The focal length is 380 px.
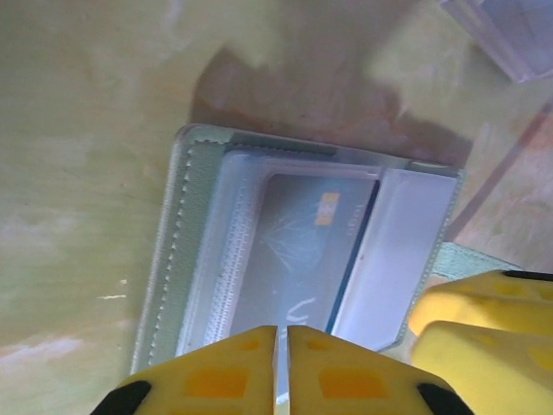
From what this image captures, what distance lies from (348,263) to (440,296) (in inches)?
1.35

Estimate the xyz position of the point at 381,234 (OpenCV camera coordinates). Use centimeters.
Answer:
(4.2, 1.1, 15.4)

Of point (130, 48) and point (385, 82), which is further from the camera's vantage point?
point (385, 82)

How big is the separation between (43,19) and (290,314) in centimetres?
10.4

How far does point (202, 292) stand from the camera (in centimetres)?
10.3

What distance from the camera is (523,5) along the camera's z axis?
0.14m

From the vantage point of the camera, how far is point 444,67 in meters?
0.15

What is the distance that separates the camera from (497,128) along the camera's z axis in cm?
21.0

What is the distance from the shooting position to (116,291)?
0.316 feet

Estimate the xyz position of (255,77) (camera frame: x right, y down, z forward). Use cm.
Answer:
(-0.6, -3.4, 9.9)

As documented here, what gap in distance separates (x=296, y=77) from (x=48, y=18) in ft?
0.20

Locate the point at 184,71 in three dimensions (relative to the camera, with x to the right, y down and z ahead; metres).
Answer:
(-0.021, -0.031, 0.086)

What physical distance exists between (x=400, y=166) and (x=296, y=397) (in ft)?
0.35

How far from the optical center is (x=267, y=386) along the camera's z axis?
64 millimetres

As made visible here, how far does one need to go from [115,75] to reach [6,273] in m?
0.05

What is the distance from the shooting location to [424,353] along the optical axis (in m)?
0.10

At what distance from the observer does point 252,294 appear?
4.46 inches

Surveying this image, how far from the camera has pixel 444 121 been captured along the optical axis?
0.17 meters

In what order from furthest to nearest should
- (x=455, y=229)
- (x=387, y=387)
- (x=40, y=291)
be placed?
(x=455, y=229) > (x=40, y=291) > (x=387, y=387)

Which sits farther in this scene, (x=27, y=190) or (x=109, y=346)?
(x=109, y=346)

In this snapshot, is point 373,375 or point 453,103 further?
point 453,103

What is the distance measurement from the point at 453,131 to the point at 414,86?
46 mm

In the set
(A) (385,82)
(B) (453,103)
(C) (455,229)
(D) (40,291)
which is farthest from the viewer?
(C) (455,229)
